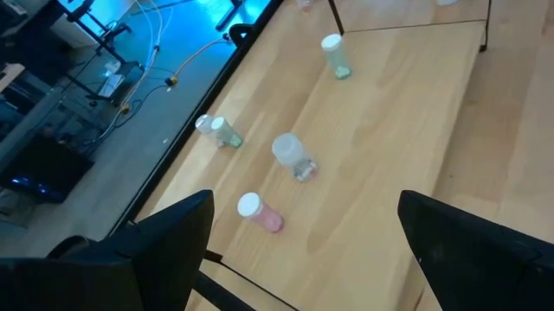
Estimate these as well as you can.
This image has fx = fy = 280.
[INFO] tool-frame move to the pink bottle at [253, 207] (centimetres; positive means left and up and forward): 3.8, -9.0, 15.6
